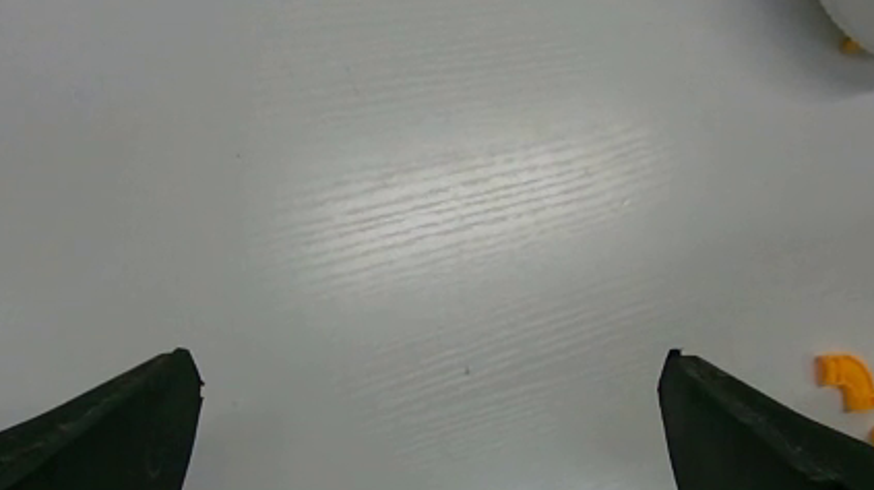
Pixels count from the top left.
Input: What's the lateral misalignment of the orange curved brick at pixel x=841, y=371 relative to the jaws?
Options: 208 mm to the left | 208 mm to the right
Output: 208 mm to the right
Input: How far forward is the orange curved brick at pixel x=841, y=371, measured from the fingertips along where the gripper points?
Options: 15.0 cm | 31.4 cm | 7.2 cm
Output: 15.0 cm
